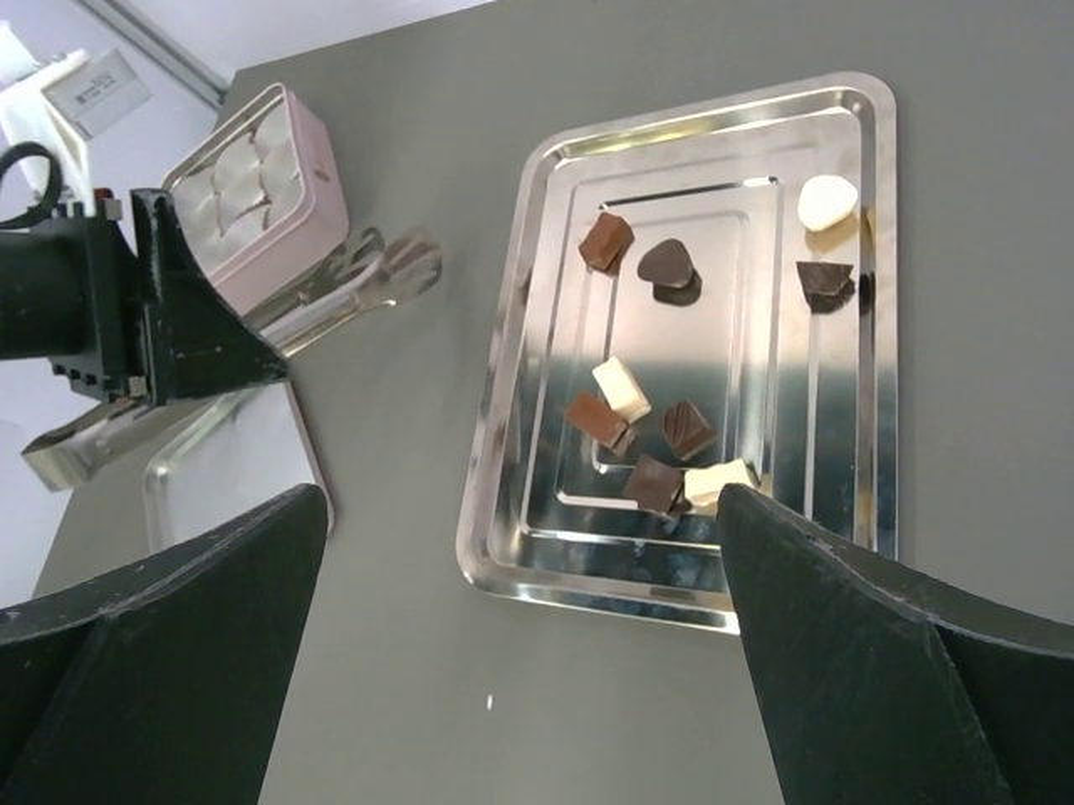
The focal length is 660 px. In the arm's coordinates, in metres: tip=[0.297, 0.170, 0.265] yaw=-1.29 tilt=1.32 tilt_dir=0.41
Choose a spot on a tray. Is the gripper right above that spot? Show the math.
Tray: at (792, 384)
Where the gripper would land: (736, 611)
Error right in the picture ~ 0.049 m
Error up in the picture ~ 0.122 m
Picture right, in the arm's axes = (cos(yaw), sin(yaw)) = (cos(-1.29), sin(-1.29)) = (0.277, -0.961)
Picture up, in the arm's axes = (-sin(yaw), cos(yaw)) = (0.961, 0.277)
Move = error right * picture right + error up * picture up = 0.049 * (0.277, -0.961) + 0.122 * (0.961, 0.277) = (0.131, -0.013) m
Goal = tip + move = (0.297, 0.170) + (0.131, -0.013) = (0.428, 0.157) m
Distance to move = sqrt(0.131**2 + (-0.013)**2) = 0.132 m
Lined up (within 0.02 m)? 0.132 >= 0.02, so no
